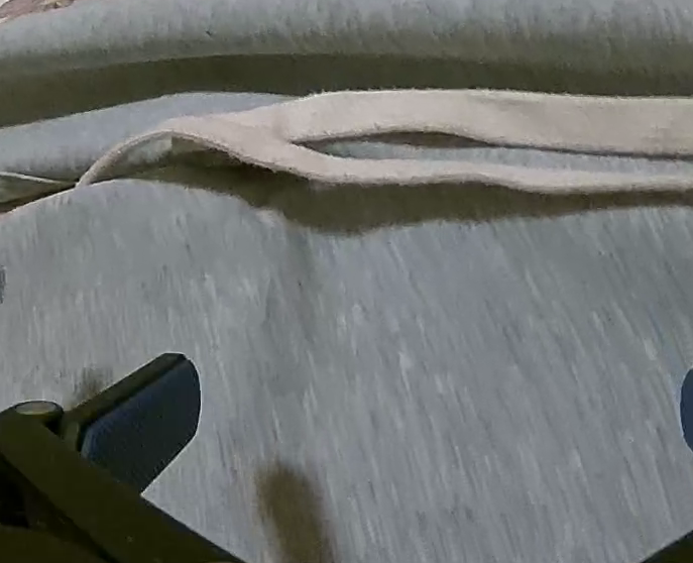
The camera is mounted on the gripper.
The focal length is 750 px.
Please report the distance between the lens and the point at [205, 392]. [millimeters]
194 millimeters
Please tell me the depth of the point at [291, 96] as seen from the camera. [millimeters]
224 millimeters
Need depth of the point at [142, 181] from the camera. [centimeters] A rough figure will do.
22 centimeters
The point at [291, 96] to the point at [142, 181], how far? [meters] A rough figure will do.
0.05 meters
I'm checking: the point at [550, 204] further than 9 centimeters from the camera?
yep
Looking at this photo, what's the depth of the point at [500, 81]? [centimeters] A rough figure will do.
20 centimeters
